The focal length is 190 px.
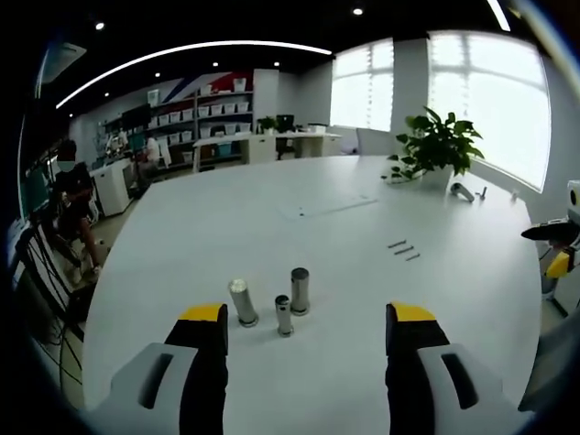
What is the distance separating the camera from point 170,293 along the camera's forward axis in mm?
236

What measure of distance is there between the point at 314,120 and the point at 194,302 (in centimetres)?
499.2

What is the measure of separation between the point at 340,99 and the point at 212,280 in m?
4.316

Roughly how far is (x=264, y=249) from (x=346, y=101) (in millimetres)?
4024

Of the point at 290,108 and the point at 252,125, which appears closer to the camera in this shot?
the point at 252,125

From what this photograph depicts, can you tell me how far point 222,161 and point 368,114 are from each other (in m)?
3.480

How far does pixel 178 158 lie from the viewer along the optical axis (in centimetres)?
415.1

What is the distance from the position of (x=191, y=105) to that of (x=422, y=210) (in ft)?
17.038

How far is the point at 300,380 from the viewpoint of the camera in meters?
0.142

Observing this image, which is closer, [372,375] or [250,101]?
[372,375]

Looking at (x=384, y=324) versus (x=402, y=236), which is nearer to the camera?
(x=384, y=324)

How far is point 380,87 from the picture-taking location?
2.476 meters

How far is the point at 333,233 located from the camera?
38.0cm

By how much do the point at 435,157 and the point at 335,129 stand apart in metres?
3.615

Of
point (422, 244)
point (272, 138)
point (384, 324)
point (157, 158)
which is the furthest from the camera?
point (157, 158)

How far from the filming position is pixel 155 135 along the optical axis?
3.686 metres

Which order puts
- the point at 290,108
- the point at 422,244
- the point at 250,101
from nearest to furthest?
the point at 422,244 < the point at 250,101 < the point at 290,108

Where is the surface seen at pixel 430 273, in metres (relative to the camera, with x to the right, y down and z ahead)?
(0.238, 0.095, 0.259)

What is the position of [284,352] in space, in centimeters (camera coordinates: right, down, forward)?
(-0.9, 14.5, 17.3)

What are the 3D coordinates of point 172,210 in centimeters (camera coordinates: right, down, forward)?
(-33.8, -2.2, 48.6)

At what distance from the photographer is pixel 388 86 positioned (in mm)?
2315

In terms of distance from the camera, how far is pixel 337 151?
10.381ft

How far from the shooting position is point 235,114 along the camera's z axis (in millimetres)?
4193
